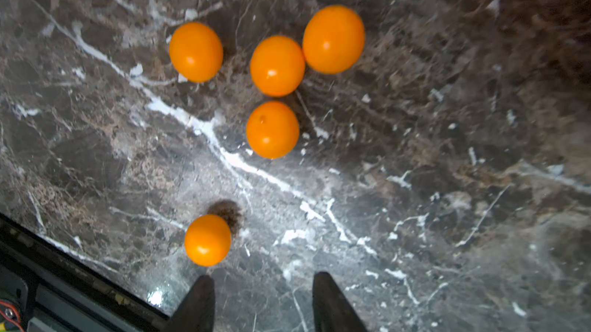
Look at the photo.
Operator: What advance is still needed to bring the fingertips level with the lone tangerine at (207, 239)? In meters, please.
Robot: Close to 0.06 m.
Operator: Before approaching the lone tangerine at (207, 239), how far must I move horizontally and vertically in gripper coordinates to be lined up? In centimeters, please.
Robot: It's 4 cm to the left and 4 cm down in the gripper's frame.
